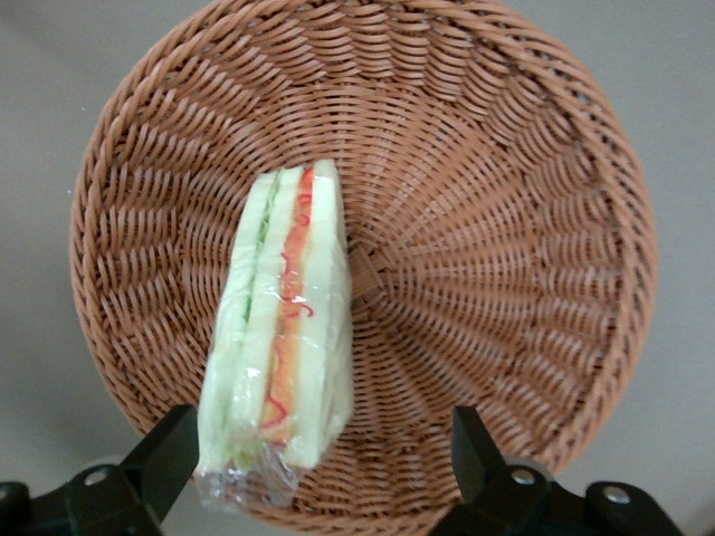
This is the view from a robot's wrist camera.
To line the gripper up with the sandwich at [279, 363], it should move 2.0 centimeters to the left and 1.6 centimeters up.
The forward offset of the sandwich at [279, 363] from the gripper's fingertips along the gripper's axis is 1.0 centimeters.
